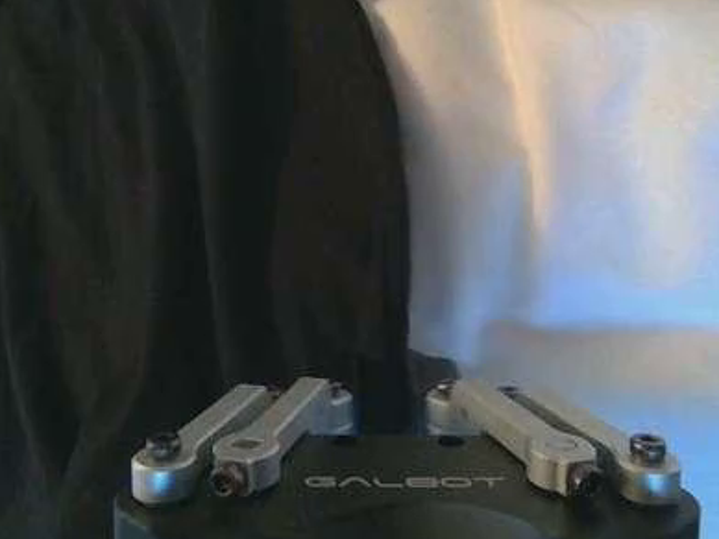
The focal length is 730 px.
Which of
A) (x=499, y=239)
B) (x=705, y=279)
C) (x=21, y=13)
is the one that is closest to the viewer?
(x=705, y=279)

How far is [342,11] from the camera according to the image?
29.2 centimetres

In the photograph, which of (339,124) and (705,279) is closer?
(705,279)

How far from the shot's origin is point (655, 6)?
22.0cm

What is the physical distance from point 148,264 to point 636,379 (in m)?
0.203

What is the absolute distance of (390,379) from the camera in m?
0.241

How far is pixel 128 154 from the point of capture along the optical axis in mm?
353

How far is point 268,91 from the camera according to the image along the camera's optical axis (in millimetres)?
303

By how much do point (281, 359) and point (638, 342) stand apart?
4.83 inches

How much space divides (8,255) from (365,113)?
23.5cm

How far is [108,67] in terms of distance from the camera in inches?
15.73

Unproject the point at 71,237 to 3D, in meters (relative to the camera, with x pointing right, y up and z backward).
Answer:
(-0.150, 0.017, -0.374)

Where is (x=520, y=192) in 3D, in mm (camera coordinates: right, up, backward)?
(52, 25, -236)

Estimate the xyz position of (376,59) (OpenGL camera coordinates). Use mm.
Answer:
(7, 82, -278)

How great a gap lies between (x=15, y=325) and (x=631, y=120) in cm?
31.6

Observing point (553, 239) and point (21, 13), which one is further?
point (21, 13)

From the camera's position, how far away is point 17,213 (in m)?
0.411

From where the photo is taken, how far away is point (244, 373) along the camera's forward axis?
267 millimetres

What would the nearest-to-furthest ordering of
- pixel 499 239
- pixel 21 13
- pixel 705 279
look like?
pixel 705 279 → pixel 499 239 → pixel 21 13

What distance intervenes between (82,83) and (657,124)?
0.335m

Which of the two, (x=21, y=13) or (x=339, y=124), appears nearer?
(x=339, y=124)

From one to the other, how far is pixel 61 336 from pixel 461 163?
22.8cm

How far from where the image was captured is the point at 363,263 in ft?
0.844
